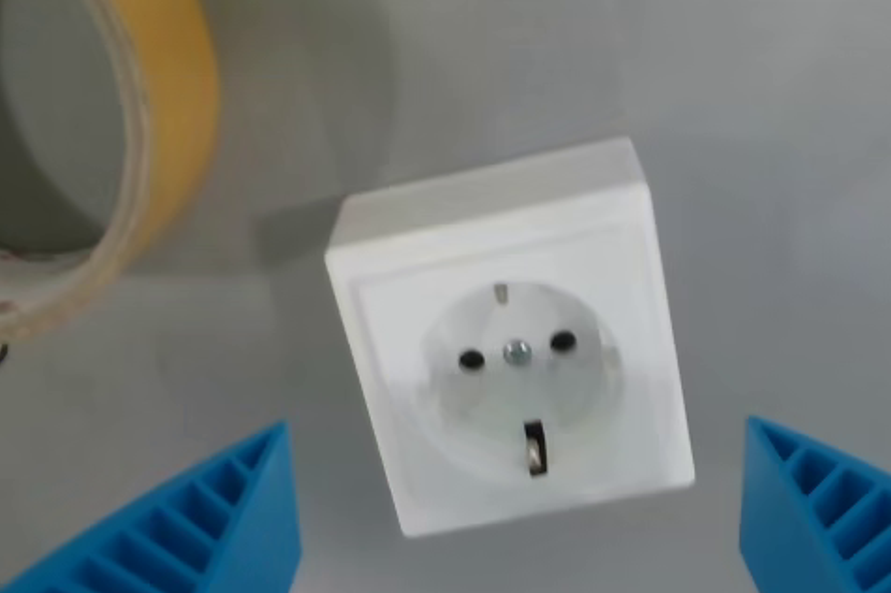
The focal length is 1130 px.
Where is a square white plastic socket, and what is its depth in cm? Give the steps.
Pixel: (502, 294)
Edge pixels: (477, 171), (544, 511)
Apparent span = √((544 − 477)² + (511 − 171)²) = 347 px
Real span ≈ 7.3 cm
Depth = focal length × real span / apparent span = 1130 × 7.3 / 347 = 23.8 cm
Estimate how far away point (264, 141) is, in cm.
24.5
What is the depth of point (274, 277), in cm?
25.7
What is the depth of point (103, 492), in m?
0.279
